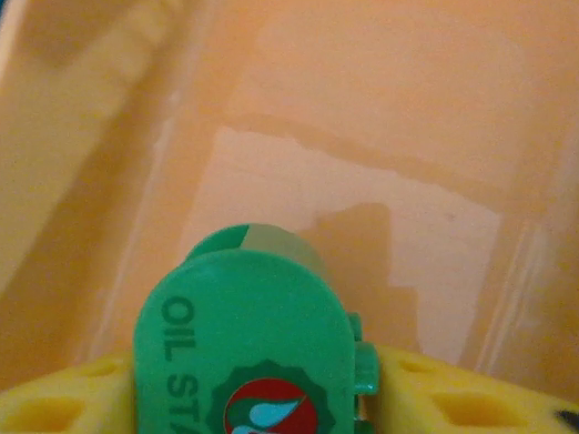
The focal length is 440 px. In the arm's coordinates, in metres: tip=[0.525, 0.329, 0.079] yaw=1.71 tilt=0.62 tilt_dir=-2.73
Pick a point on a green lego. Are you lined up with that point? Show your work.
Green lego: pixel (245, 347)
Where the gripper would land if it went straight down: (258, 369)
Error right in the image ≈ 0.002 m
Error up in the image ≈ 0.008 m
Image right, in the arm's axes = (cos(yaw), sin(yaw)) = (cos(1.71), sin(1.71)) = (-0.139, 0.990)
Image up, in the arm's axes = (-sin(yaw), cos(yaw)) = (-0.990, -0.139)
Move = error right × image right + error up × image up = 0.002 × (-0.139, 0.990) + 0.008 × (-0.990, -0.139) = (-0.008, 0.001) m
New position = tip + move = (0.525, 0.329) + (-0.008, 0.001) = (0.517, 0.330) m
Length of the move = √((-0.008)² + 0.001²) = 0.008 m
Lined up (within 0.02 m)? 0.008 < 0.02, so yes
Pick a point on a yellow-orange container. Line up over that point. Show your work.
Yellow-orange container: pixel (68, 103)
Where the gripper would land if it went straight down: (258, 369)
Error right in the image ≈ -0.054 m
Error up in the image ≈ 0.067 m
Image right, in the arm's axes = (cos(yaw), sin(yaw)) = (cos(1.71), sin(1.71)) = (-0.139, 0.990)
Image up, in the arm's axes = (-sin(yaw), cos(yaw)) = (-0.990, -0.139)
Move = error right × image right + error up × image up = -0.054 × (-0.139, 0.990) + 0.067 × (-0.990, -0.139) = (-0.059, -0.063) m
New position = tip + move = (0.525, 0.329) + (-0.059, -0.063) = (0.466, 0.266) m
Length of the move = √((-0.059)² + (-0.063)²) = 0.086 m
Lined up before moving (within 0.02 m)? 0.086 ≥ 0.02, so no
